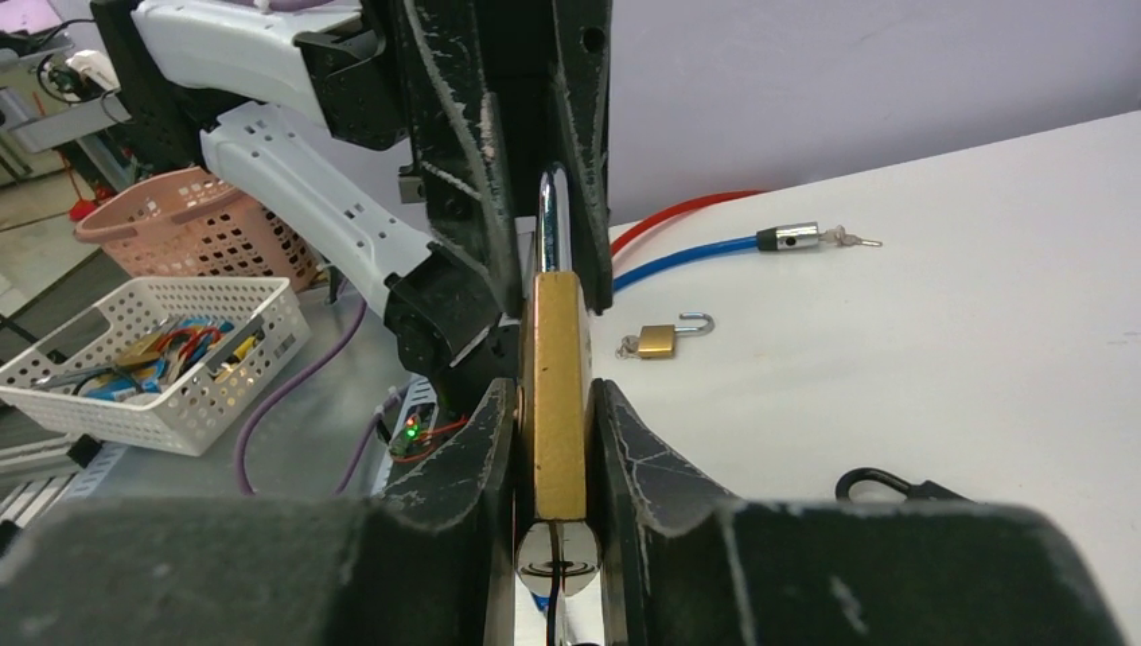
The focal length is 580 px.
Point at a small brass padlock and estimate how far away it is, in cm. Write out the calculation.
Position in the image: (647, 346)
Endpoints: (616, 355), (713, 322)
Size in the image = sqrt((713 - 616)^2 + (355 - 322)^2) = 102 px
Physical size ≈ 9.5 cm
Depth = focal length * physical size / size in the image = 580 * 9.5 / 102 = 54.0 cm
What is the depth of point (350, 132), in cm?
32.4
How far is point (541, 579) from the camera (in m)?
0.106
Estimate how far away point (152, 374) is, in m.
0.670
